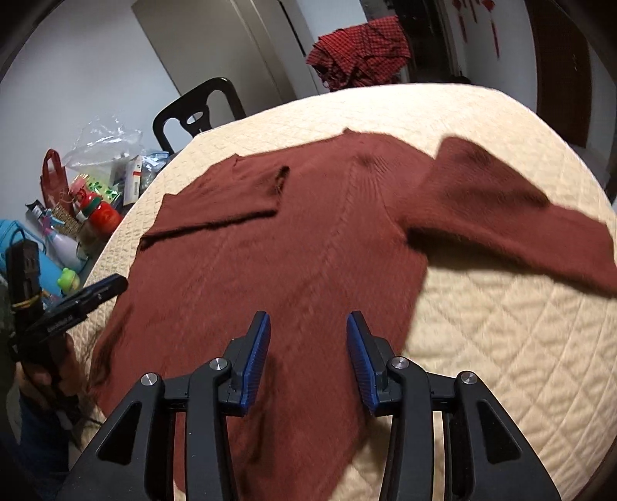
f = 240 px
the point at column 392, row 386 range from camera (millimeters)	69
deeper of the point at column 265, row 336 and the point at column 224, row 91	point at column 224, row 91
est. distance the point at column 202, row 296 to the point at column 224, row 91 (millimeters)	838
distant one of the point at column 404, row 177, the point at column 372, row 379	point at column 404, row 177
viewer distance to the point at column 188, row 274 (millimeters)	199
camera range to the point at column 202, row 296 (millimeters)	176
